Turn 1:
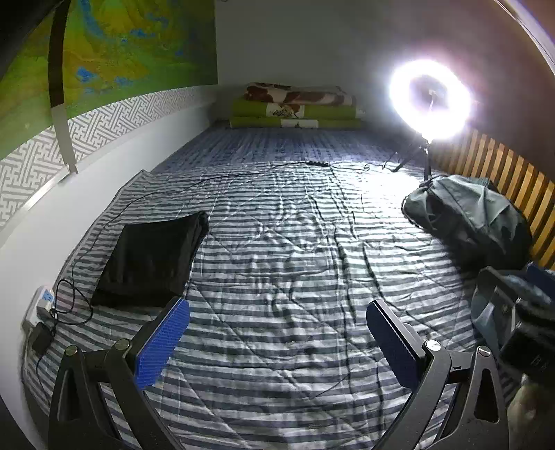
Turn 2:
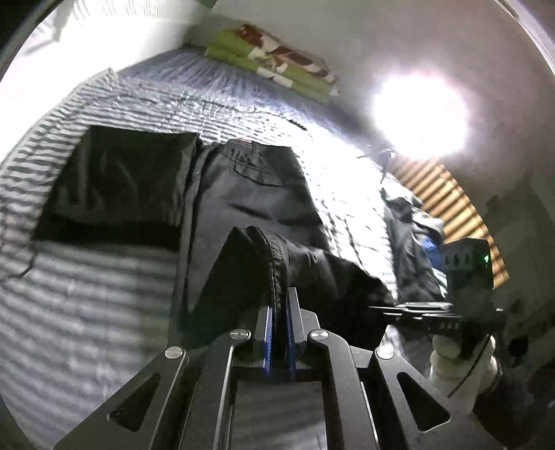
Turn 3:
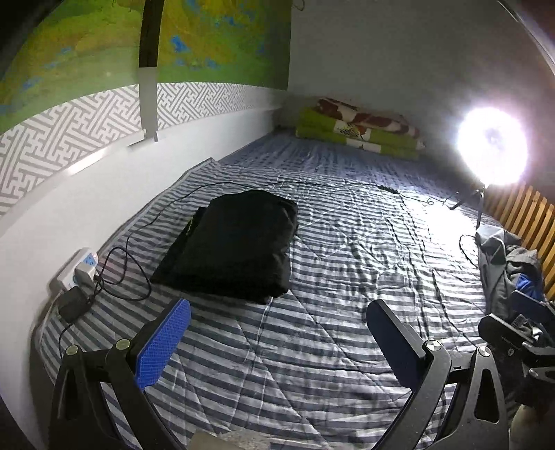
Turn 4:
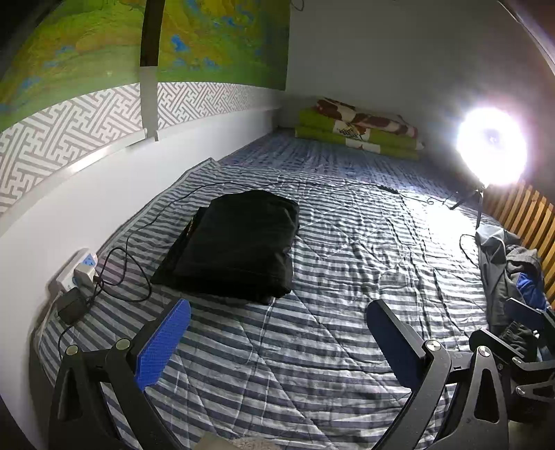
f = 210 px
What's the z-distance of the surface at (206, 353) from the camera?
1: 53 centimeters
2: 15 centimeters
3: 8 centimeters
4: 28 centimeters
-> 4: 28 centimeters
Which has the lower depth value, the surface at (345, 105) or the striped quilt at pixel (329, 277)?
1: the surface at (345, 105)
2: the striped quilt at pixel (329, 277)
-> 2: the striped quilt at pixel (329, 277)
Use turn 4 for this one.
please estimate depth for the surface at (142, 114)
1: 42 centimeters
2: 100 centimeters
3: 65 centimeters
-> 1: 42 centimeters
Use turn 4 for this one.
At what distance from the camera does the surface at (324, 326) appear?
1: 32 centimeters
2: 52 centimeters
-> 1: 32 centimeters
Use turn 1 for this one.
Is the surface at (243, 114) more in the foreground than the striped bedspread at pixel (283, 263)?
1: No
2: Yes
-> 1: No
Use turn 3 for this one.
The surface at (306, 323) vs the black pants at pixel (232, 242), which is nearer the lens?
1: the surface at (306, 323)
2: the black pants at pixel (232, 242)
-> 1: the surface at (306, 323)
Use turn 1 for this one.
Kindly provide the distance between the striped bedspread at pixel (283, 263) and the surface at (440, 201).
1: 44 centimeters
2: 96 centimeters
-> 1: 44 centimeters
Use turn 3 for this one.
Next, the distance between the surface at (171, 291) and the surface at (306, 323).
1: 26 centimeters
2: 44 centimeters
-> 1: 26 centimeters
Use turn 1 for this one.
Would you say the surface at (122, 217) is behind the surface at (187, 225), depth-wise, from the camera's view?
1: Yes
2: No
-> 1: Yes
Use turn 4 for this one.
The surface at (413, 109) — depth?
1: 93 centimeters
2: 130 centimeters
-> 2: 130 centimeters
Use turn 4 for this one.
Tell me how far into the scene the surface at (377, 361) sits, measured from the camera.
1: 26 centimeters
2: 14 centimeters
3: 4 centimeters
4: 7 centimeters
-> 1: 26 centimeters
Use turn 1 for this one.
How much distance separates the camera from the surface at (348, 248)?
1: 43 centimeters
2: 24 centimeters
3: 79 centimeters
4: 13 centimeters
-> 1: 43 centimeters
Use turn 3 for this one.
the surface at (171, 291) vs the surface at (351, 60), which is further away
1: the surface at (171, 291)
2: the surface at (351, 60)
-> 2: the surface at (351, 60)
